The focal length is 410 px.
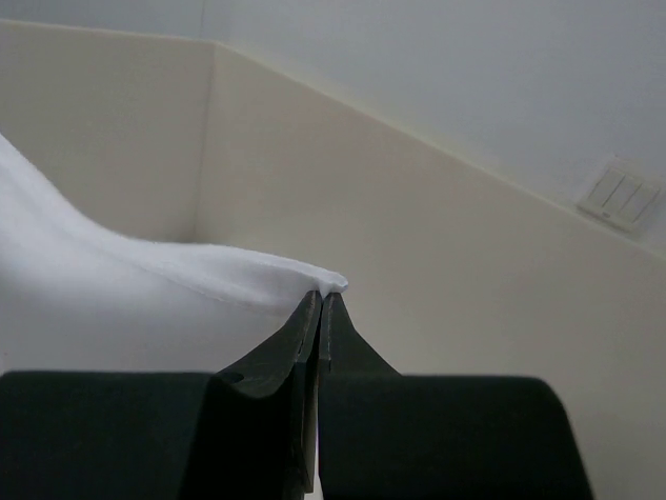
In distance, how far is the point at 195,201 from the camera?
1155mm

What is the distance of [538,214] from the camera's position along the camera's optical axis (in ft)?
2.035

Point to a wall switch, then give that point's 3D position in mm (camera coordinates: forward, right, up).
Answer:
(622, 196), at (567, 408, 76)

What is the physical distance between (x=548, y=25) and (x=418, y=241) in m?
0.386

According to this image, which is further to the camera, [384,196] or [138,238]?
[138,238]

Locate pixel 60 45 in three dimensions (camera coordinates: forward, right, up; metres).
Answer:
(0.712, -0.471, 0.353)

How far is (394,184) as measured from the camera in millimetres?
755

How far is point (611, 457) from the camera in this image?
0.676 meters

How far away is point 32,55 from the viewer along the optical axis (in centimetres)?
69.1

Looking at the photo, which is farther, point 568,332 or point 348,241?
point 348,241

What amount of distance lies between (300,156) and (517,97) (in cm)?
43.4

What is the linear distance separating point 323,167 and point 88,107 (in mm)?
471

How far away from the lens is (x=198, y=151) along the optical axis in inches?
42.00

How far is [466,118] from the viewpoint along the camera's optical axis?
0.665m

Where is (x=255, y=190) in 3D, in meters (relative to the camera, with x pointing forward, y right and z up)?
(0.991, -0.186, 0.143)

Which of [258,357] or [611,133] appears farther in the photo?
[611,133]

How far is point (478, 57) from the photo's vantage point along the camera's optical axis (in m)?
0.626

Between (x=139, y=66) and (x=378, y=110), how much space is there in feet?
1.626
